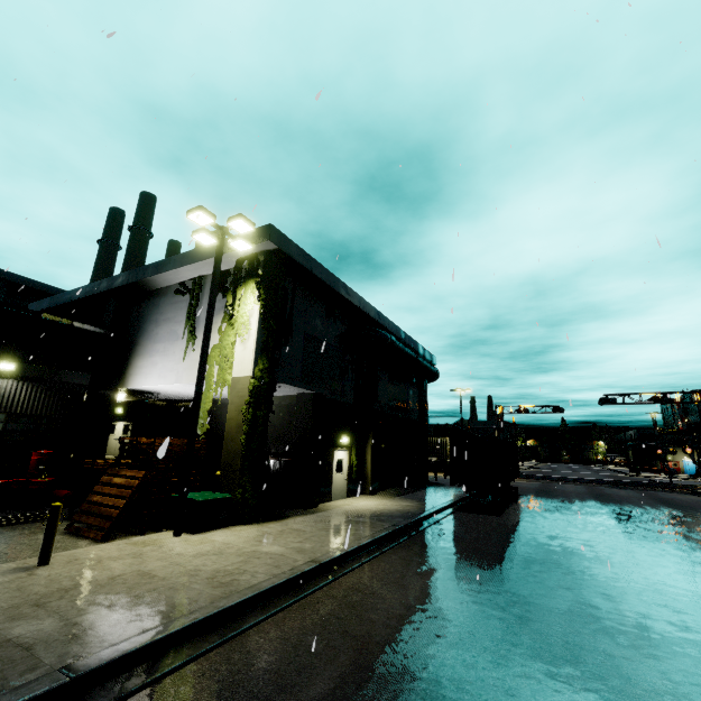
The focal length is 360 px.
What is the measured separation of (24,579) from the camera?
6.74 metres

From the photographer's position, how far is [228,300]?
14343 millimetres

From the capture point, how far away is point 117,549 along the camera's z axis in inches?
346

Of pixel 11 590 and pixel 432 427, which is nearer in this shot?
pixel 11 590

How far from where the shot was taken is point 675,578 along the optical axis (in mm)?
8990

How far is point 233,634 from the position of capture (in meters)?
5.48

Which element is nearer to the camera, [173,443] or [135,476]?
[135,476]

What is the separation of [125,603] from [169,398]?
55.5 feet

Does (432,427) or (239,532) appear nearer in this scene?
(239,532)

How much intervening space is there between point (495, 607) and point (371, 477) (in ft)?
44.9

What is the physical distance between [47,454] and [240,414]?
8.66 metres

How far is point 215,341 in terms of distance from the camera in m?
15.0

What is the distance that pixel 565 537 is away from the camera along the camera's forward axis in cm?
1293

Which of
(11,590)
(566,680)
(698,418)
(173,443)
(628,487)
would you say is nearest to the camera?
(566,680)

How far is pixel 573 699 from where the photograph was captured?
4381 mm

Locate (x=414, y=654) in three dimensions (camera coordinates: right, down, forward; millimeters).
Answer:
(933, 4447, 5222)

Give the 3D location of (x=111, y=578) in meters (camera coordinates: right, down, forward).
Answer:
(-4.62, 4.40, 6.95)

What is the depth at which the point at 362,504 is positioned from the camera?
56.0 feet

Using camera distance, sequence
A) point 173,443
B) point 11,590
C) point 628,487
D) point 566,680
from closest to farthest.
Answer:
1. point 566,680
2. point 11,590
3. point 173,443
4. point 628,487

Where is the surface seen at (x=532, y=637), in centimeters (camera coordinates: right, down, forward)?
(297, 469, 582)

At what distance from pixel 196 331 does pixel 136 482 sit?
22.9 feet

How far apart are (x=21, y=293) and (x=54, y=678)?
38618mm

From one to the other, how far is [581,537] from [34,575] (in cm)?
1596
